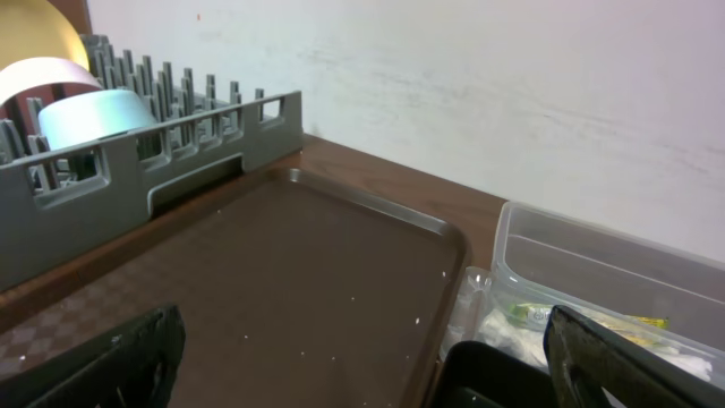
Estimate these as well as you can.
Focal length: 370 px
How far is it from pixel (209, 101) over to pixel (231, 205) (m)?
0.279 meters

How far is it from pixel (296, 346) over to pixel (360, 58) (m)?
0.486 meters

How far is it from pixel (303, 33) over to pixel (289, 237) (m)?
0.411 meters

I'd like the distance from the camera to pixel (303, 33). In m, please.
0.645 meters

